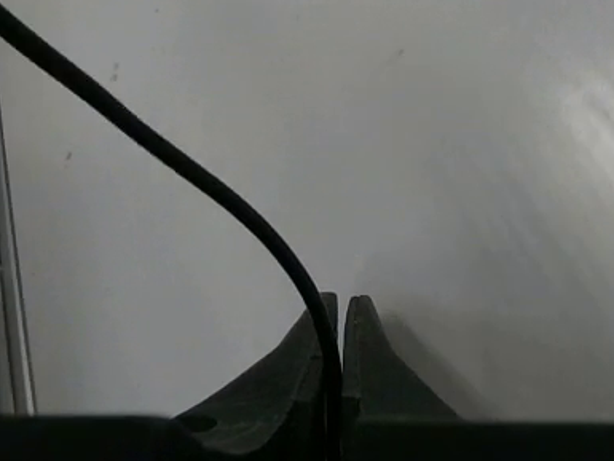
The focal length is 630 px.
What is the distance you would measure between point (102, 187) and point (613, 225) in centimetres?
19.2

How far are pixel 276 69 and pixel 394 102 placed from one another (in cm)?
5.1

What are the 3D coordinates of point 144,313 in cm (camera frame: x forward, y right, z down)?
(21.4, -5.4, 2.8)

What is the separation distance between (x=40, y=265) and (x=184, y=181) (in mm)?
90

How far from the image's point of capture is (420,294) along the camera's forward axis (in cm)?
14.6

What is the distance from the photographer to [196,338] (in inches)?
7.64

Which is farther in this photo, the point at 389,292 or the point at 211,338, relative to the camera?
the point at 211,338

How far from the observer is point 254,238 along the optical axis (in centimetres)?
18.8

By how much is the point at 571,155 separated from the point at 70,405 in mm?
190

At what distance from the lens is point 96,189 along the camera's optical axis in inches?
10.00

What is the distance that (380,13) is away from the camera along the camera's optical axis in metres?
0.176

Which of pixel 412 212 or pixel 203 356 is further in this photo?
pixel 203 356

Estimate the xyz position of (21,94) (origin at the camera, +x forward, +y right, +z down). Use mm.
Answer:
(322, -140, -67)

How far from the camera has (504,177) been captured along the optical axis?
13.9 centimetres

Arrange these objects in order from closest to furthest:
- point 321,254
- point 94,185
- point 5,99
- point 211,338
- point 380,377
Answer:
1. point 380,377
2. point 321,254
3. point 211,338
4. point 94,185
5. point 5,99

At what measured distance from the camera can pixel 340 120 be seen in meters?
0.176

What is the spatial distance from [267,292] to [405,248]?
1.83 inches

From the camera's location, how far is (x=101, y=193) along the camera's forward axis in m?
0.251

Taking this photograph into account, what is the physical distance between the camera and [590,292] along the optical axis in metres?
0.120

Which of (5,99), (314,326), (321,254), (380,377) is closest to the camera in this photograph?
(380,377)

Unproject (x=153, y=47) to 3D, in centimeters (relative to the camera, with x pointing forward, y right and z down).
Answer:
(25.1, -5.9, -7.2)

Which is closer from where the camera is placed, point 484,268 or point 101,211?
point 484,268
